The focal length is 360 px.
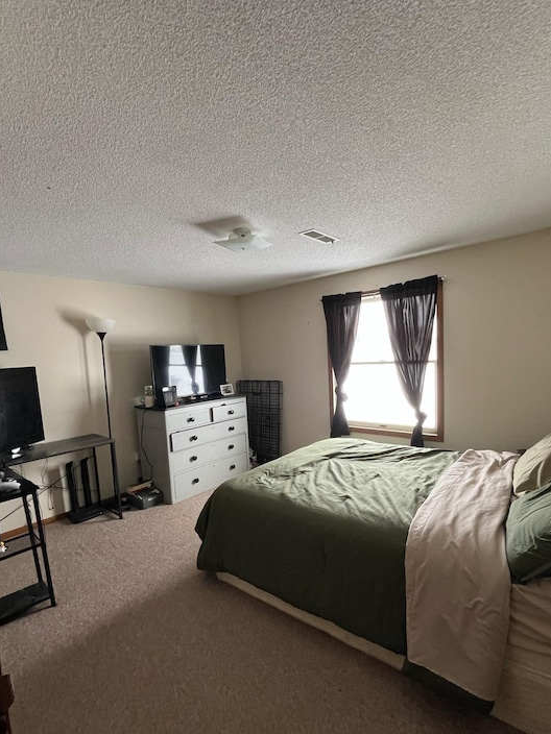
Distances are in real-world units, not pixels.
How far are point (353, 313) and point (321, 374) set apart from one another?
2.63 feet

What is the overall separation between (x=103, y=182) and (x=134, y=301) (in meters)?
2.34

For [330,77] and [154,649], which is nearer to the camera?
[330,77]

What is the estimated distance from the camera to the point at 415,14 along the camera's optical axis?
102 cm

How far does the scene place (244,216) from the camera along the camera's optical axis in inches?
90.3

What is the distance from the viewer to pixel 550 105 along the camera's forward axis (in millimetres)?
1381

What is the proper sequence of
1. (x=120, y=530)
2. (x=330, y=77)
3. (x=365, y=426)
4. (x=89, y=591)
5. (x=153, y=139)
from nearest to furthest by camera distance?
(x=330, y=77) < (x=153, y=139) < (x=89, y=591) < (x=120, y=530) < (x=365, y=426)

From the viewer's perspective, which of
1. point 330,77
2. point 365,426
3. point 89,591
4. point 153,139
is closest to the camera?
point 330,77

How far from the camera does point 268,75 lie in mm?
1206

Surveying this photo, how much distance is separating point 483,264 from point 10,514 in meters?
4.64

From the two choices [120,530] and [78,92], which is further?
[120,530]

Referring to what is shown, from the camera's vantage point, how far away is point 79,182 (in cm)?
180

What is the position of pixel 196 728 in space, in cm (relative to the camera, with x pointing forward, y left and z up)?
(134, 32, -147)

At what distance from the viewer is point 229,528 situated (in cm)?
219

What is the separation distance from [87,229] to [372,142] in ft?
5.87

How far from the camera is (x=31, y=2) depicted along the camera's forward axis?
95cm

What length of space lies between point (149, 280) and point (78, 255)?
0.99 metres

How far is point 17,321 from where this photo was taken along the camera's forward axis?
3249mm

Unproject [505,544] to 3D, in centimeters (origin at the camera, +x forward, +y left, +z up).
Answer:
(141, -96, -75)

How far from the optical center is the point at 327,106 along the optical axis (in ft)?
4.45

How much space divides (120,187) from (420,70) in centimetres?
139

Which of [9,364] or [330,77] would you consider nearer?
[330,77]

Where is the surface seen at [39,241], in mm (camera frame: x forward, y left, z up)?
(2532, 1593, 833)
